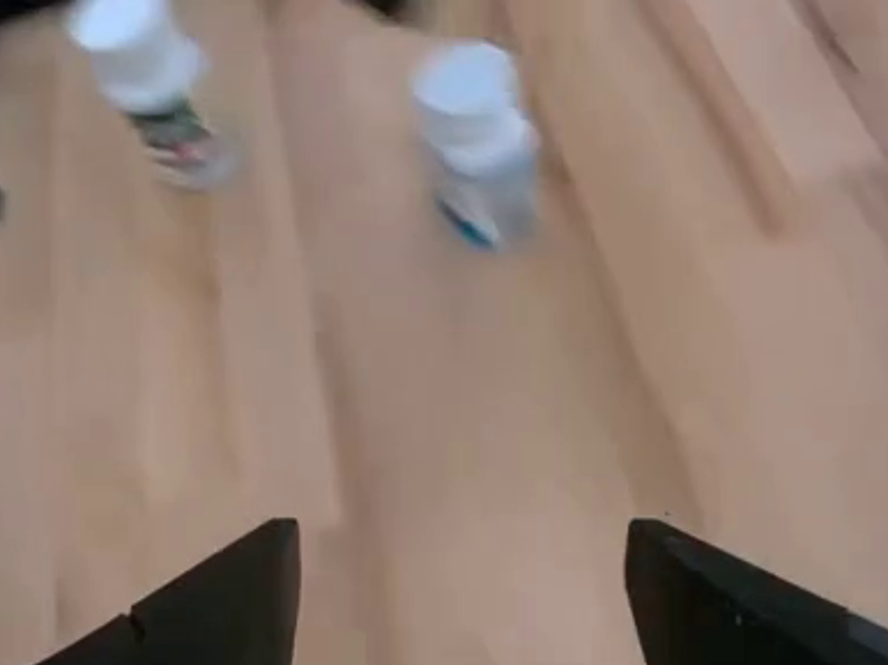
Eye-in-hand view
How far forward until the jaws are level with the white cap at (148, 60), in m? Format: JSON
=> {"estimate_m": 0.283}
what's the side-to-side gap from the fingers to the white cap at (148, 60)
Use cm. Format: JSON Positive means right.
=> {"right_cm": -12.9}
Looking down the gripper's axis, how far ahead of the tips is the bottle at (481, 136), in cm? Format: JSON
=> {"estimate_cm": 22.3}
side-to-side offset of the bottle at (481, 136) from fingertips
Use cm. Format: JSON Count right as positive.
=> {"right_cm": 2.1}
